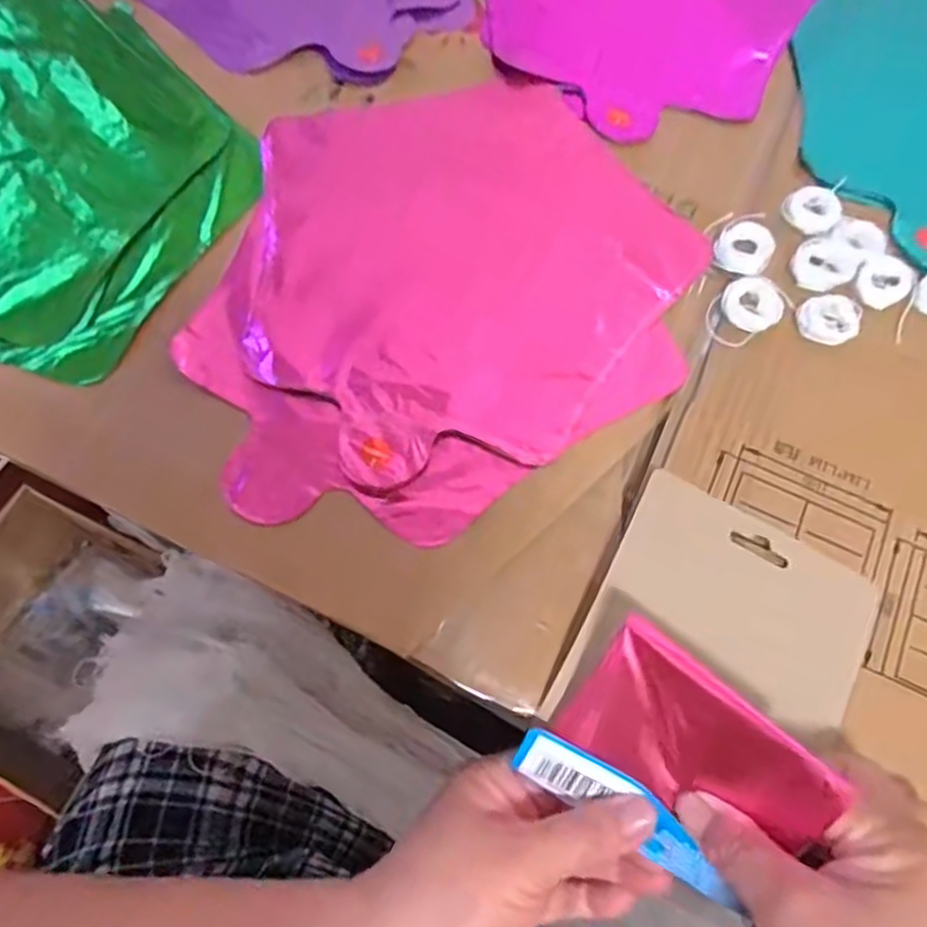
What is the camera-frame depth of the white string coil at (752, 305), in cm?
36.8
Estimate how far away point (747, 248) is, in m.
0.382
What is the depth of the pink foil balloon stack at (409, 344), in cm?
37.8
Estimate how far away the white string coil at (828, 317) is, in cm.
36.9
